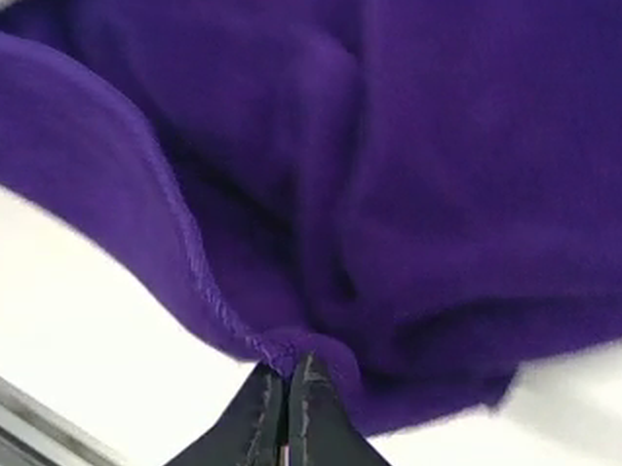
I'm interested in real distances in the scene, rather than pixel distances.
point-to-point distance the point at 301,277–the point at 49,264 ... 144 mm.
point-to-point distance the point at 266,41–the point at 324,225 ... 78 mm.
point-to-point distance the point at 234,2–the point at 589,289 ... 180 mm.
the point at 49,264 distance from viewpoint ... 371 mm.
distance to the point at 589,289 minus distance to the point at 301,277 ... -44 mm.
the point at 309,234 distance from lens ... 289 mm.
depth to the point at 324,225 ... 290 mm.
